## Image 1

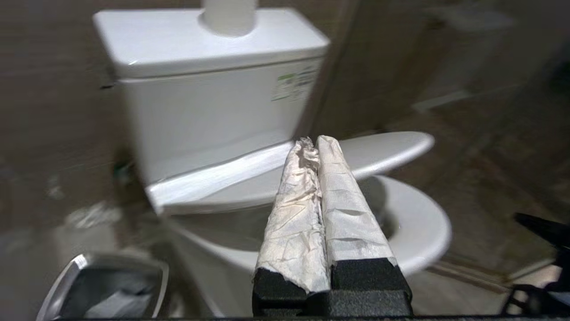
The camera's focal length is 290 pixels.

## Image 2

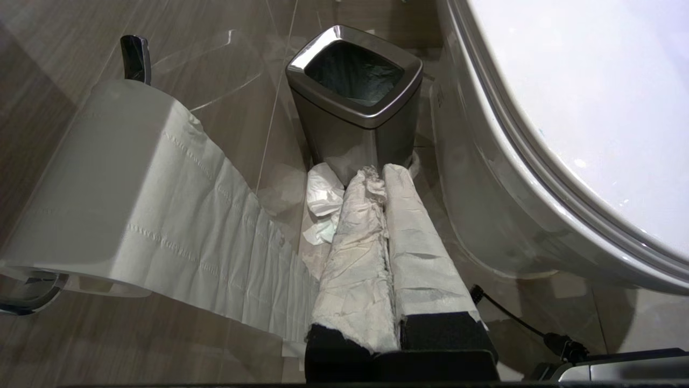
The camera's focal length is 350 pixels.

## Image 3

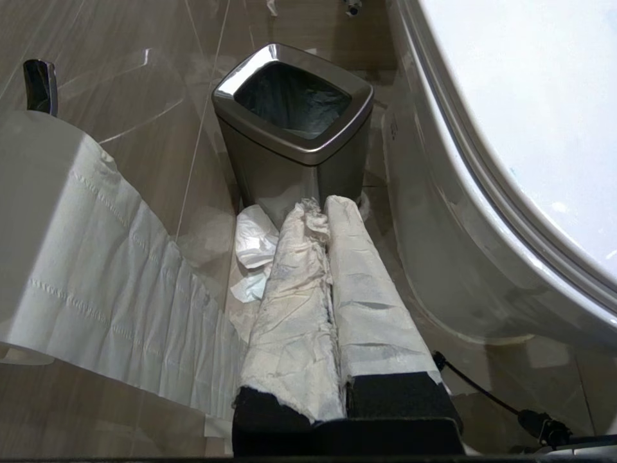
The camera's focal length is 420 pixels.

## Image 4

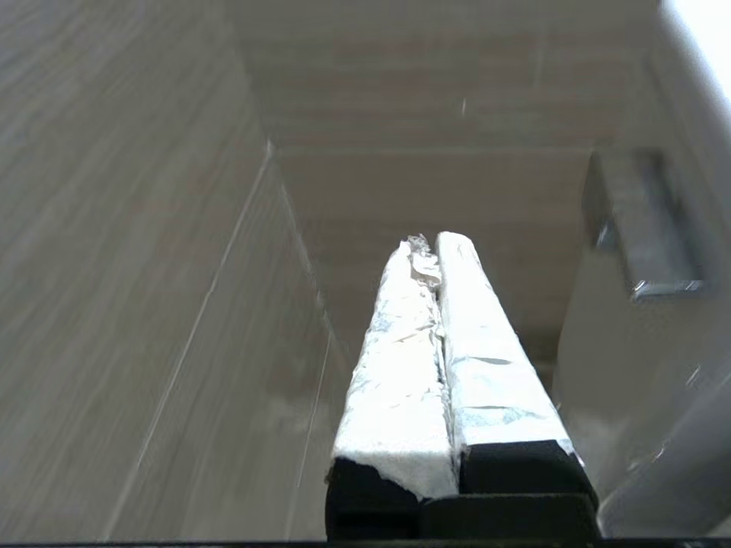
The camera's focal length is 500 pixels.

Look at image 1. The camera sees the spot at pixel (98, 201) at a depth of 37.9 in.
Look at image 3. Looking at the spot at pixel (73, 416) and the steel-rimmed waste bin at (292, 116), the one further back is the steel-rimmed waste bin at (292, 116).
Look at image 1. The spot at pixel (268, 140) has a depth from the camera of 30.4 in.
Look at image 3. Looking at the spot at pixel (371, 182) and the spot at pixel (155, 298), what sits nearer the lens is the spot at pixel (155, 298).
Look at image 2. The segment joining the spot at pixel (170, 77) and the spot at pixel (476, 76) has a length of 13.7 in.
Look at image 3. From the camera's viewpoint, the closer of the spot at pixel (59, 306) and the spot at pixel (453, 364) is the spot at pixel (59, 306).
